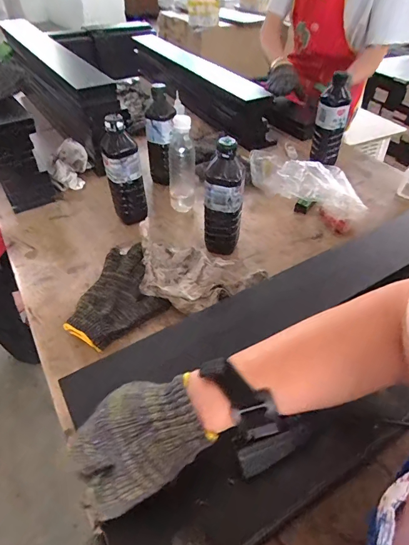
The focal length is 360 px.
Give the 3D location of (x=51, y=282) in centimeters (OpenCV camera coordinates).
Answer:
(-26.3, 1.7, 61.7)

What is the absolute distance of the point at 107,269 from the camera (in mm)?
615

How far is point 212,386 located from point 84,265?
426 mm

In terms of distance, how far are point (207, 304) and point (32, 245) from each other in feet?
1.200

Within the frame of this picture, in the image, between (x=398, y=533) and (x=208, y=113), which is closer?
(x=398, y=533)

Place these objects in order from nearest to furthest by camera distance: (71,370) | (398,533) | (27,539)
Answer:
(398,533) → (71,370) → (27,539)

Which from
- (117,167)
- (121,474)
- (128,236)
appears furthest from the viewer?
(128,236)

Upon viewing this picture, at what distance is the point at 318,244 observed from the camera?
0.689 metres

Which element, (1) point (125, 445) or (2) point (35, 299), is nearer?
(1) point (125, 445)

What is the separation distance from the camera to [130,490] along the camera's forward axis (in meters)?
0.263

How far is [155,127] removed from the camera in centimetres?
73.9

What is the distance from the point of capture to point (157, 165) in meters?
0.805

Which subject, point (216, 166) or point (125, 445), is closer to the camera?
point (125, 445)

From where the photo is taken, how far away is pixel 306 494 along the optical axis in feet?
1.268

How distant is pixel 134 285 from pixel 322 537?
40.8cm

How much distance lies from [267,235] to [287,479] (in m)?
0.427

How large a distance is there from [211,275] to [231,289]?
1.59 inches

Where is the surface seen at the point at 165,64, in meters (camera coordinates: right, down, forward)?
(-0.130, -0.694, 1.197)

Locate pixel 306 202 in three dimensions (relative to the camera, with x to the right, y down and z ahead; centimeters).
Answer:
(21.0, -14.4, 73.6)

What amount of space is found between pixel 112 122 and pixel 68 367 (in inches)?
15.47

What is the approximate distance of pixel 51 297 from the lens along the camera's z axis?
1.944 ft

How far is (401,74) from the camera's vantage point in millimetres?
2086

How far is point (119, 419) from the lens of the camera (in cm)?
28.0
